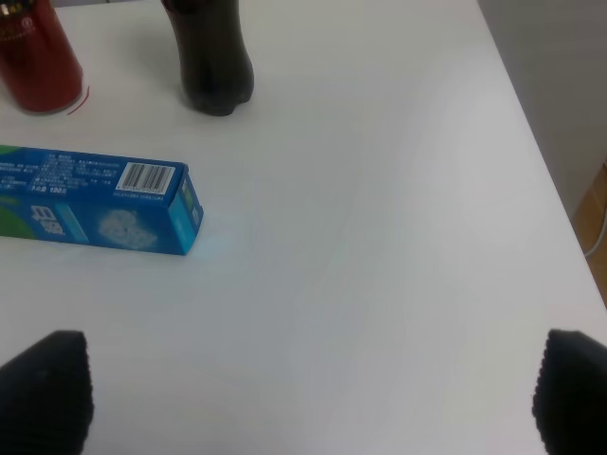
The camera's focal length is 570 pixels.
How far off is the spot at (x=515, y=318) from whoever took this picture?
0.384 metres
What's the camera's distance to the spot at (x=351, y=154)?
0.481 metres
Depth check: is the spot at (x=602, y=407) in front of the spot at (x=51, y=276) from the camera's point of view?
yes
The spot at (x=177, y=252) — depth?
0.423 metres
Is the spot at (x=147, y=250) more remote from the camera than the spot at (x=544, y=139)?
no
Work out how far the spot at (x=602, y=407) is from the spot at (x=147, y=250).
0.374 metres
